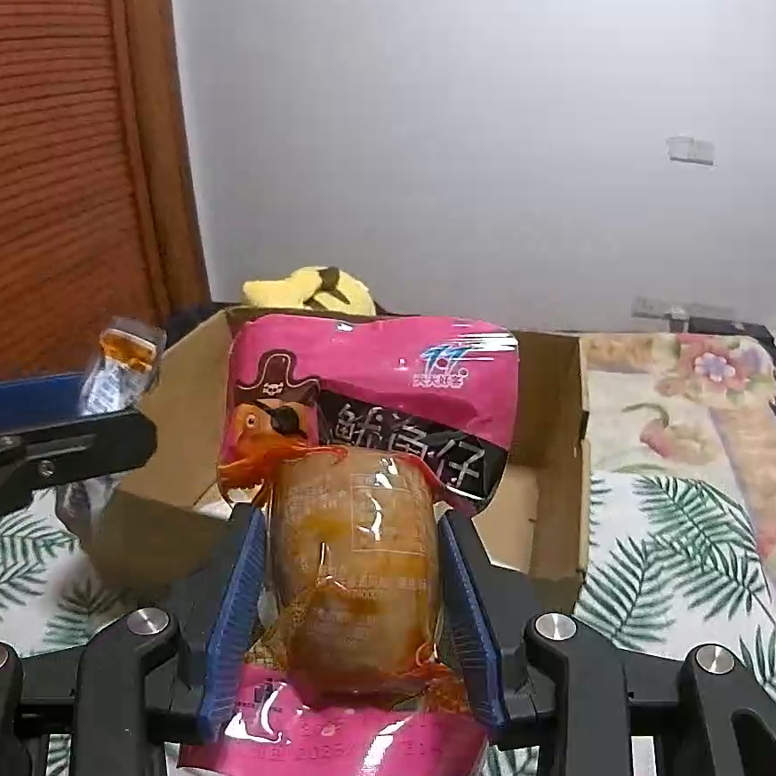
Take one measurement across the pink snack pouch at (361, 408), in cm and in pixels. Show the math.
Physical span ~ 7.1 cm
Edge pixels: (227, 401), (514, 417)
Apparent span = sqrt((514 - 227)**2 + (417 - 401)**2) = 287 px
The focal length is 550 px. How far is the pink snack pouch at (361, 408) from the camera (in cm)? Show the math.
Depth = focal length * physical span / apparent span = 550 * 7.1 / 287 = 13.6 cm
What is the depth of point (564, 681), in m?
0.064
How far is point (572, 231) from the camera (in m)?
1.848
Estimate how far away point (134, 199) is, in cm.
115.3
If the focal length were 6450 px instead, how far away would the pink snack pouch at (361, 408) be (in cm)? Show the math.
Depth = focal length * physical span / apparent span = 6450 * 7.1 / 287 = 159.6 cm
